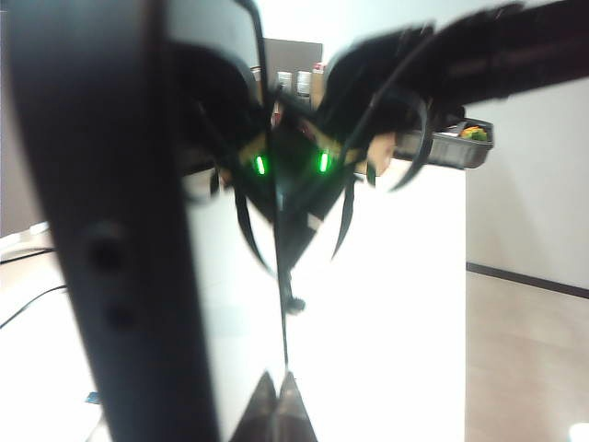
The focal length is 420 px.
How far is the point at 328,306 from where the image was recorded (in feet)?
1.988

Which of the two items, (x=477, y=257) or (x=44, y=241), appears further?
(x=477, y=257)

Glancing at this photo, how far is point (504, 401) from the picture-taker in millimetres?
1441

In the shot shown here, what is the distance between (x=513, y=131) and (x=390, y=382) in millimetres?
1779

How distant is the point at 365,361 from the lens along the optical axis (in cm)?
50.8

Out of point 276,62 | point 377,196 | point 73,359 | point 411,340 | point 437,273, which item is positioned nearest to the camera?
point 73,359

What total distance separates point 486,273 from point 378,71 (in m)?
2.224

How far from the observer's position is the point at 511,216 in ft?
6.775

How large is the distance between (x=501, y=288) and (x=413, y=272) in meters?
1.650

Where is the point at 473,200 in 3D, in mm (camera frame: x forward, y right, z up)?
(2094, 854, 109)

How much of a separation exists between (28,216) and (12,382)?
0.347 meters

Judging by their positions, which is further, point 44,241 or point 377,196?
point 377,196

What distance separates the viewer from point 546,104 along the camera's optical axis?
185.7cm

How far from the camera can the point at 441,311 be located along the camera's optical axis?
622mm

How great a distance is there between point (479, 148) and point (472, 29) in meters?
1.224

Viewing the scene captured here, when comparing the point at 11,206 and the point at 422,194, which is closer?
the point at 11,206

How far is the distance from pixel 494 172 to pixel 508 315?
2.199 feet

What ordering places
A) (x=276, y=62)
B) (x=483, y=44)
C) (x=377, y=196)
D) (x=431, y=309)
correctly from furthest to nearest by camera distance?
(x=276, y=62) → (x=377, y=196) → (x=431, y=309) → (x=483, y=44)

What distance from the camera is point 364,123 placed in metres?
0.240

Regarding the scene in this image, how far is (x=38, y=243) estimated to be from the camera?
27.10 inches

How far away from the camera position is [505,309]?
1.960 meters

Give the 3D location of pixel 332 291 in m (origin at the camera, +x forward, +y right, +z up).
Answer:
(0.644, 0.047, -0.107)

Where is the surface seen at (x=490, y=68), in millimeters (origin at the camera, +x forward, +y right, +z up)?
(227, 102, 83)
